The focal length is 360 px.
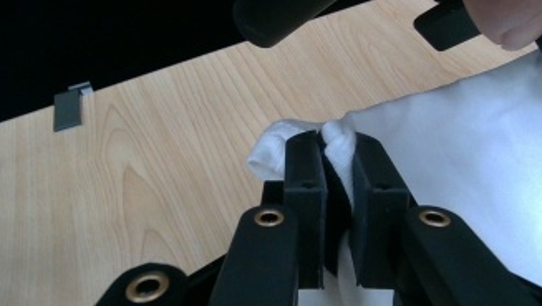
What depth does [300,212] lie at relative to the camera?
0.254ft

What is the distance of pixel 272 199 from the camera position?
9.1 cm

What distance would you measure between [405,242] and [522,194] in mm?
62

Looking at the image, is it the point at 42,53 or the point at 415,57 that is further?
the point at 42,53

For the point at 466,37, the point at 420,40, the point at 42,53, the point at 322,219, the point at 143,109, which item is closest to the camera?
the point at 322,219

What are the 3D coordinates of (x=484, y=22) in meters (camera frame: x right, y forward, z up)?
(0.049, 0.079, 0.030)

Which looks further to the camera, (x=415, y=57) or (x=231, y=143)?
(x=415, y=57)

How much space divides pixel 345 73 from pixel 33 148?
10.19 inches

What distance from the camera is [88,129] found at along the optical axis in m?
0.297

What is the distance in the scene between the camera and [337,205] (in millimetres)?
92

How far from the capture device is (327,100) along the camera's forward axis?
29.4 cm

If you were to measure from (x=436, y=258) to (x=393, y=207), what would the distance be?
0.058 ft

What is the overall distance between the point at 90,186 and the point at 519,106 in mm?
261

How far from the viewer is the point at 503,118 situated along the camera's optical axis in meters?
0.116

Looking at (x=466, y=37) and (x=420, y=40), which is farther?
(x=420, y=40)

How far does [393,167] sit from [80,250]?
21.8cm

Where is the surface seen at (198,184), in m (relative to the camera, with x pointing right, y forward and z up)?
(-0.050, 0.256, -0.022)

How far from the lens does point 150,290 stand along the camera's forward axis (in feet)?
0.199

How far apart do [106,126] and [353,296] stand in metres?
0.266

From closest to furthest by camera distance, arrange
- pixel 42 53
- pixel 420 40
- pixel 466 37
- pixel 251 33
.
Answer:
pixel 466 37
pixel 251 33
pixel 420 40
pixel 42 53

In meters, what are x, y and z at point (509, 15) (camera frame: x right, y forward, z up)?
(0.052, 0.074, 0.030)

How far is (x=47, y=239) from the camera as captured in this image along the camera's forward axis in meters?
0.241

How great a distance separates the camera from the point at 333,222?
0.091m
